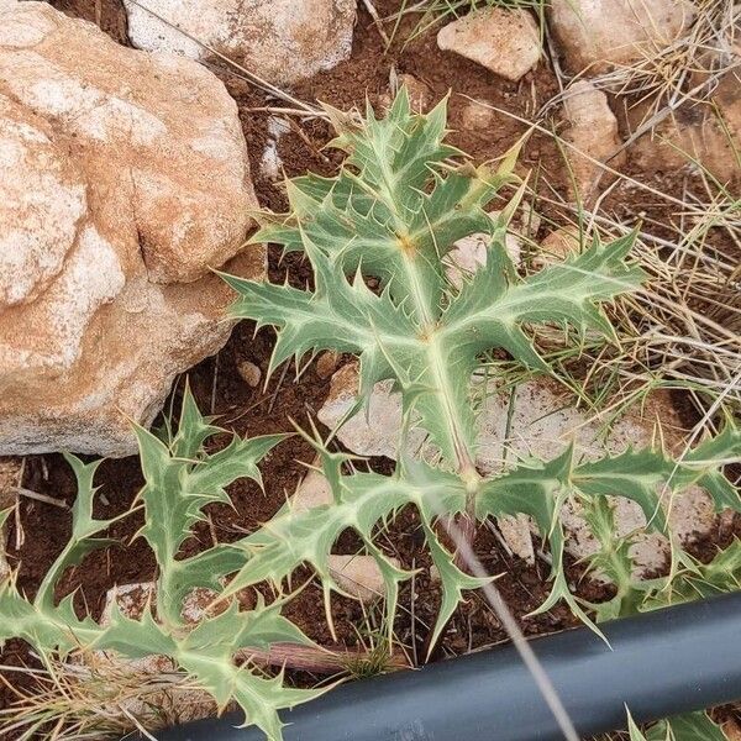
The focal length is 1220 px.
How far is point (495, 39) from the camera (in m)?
0.45
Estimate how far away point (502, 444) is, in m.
0.42
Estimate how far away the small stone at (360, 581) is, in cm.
39.8
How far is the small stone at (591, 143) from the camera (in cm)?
45.1
